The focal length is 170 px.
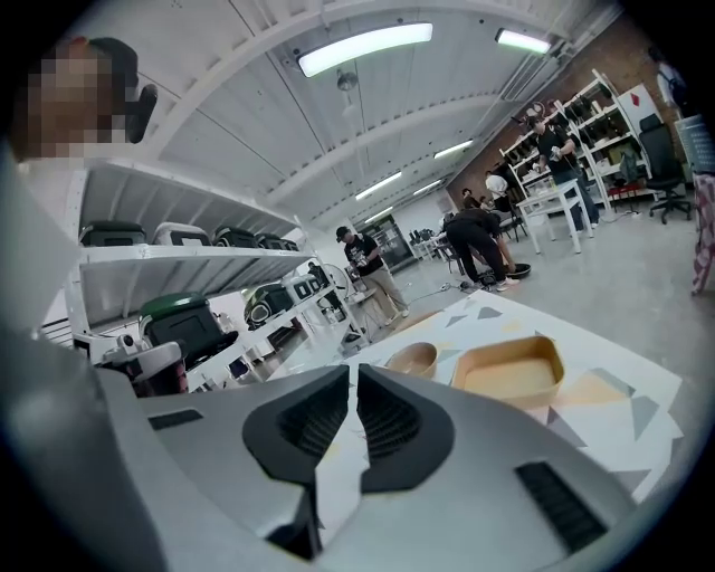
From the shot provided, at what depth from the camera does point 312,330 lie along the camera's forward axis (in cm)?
211.5

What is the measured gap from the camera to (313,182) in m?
2.77

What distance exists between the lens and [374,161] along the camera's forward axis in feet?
10.00

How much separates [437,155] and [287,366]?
4.74 meters

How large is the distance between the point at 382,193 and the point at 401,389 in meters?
5.17

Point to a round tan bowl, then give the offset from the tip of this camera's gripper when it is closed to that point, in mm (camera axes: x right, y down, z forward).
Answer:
(412, 360), offset (143, 146, 280)

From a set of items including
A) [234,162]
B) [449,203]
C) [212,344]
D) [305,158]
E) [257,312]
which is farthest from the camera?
[449,203]

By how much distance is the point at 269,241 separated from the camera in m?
1.24

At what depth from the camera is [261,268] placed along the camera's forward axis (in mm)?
1252

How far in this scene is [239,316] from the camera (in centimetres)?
343.5

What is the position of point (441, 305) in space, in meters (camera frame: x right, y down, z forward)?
(1.198, 0.355, 2.257)

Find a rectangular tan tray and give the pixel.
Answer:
[514,371]

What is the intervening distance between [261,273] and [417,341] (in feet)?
4.53

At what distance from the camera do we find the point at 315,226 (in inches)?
177.93

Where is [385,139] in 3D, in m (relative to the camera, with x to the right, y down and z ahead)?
(0.452, -2.324, 2.259)

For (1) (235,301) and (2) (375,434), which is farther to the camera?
(1) (235,301)

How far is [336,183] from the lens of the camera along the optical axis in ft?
10.55

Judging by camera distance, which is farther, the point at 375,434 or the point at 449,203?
the point at 449,203

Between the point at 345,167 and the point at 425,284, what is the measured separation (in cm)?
281.9
